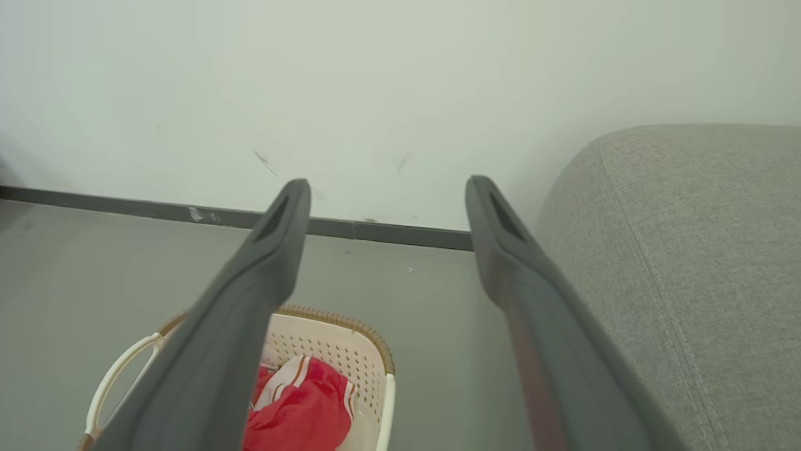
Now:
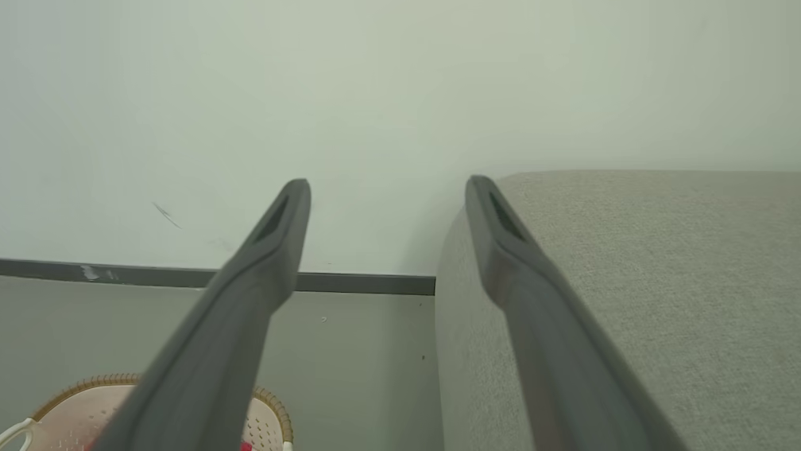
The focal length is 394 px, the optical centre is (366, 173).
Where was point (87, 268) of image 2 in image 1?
[193, 210]
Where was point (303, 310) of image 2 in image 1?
[391, 262]
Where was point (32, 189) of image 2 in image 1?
[148, 136]
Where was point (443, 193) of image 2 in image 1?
[545, 149]
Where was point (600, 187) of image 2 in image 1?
[744, 139]
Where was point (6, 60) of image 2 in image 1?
[127, 12]
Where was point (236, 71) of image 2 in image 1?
[338, 19]
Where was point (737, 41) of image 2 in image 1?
out of view
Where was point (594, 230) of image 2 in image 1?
[742, 182]
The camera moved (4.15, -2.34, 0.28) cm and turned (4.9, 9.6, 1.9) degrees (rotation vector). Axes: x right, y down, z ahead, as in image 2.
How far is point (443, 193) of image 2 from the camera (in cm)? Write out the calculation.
Same point in image 1: (545, 149)
Lens distortion: small
With the camera's turn undone = (545, 149) rotated by (-4.9, -9.6, -1.9) degrees = (470, 179)
Shift in x = 470 − 443 = 27 px
Pixels from centre = 470 − 366 = 104 px
Depth = (focal length × move right − pixels from centre × move ahead) / shift = (394 × 4.15 − 104 × 0.28) / 27 = (1635.1 − 29.12) / 27 = 1605.98 / 27 = 59.5 cm
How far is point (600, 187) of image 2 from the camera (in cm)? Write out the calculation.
Same point in image 1: (744, 139)
Lens distortion: too large to triangulate
Depth ≈ 39.6 cm
